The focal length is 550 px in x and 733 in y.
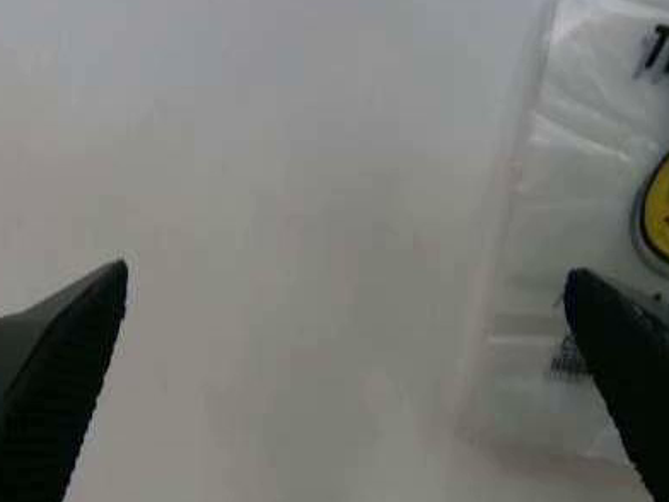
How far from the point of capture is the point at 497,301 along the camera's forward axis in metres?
0.471

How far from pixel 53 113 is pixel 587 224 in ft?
1.488

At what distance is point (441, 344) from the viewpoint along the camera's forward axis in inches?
20.16

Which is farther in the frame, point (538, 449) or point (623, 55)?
point (538, 449)

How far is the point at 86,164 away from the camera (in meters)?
0.484

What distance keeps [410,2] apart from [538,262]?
0.612ft

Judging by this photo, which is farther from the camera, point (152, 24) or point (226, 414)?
point (226, 414)

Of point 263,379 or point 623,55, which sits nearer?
point 623,55

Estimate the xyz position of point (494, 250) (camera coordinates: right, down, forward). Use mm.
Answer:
(131, 0, 466)

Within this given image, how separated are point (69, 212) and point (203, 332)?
0.149m

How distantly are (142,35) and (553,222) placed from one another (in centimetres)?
35.3

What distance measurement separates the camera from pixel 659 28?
0.421m

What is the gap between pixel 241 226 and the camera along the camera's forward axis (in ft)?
1.620

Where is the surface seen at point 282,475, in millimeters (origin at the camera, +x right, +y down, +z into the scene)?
(-53, 172, 558)

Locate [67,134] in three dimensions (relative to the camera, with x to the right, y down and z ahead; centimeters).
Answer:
(-23.6, -7.7, 47.8)

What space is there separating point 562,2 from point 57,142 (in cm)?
42.4

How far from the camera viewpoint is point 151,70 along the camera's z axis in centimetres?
46.2

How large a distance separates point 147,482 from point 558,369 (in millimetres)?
411

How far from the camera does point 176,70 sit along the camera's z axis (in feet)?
1.515

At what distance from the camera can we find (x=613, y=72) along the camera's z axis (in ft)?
1.401

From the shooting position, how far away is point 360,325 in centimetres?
51.3
